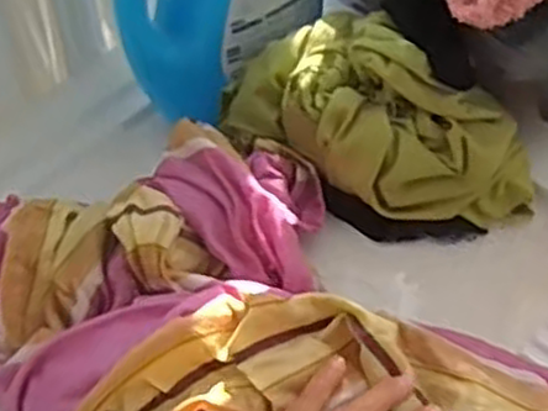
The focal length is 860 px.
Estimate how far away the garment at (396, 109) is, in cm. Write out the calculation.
Edges: (253, 60), (533, 212)
Real span ≈ 24.9 cm
Span in pixels = √((533 − 253)² + (212 − 60)²) = 319 px
Depth = focal length × real span ÷ span in pixels = 860 × 24.9 ÷ 319 = 67.1 cm
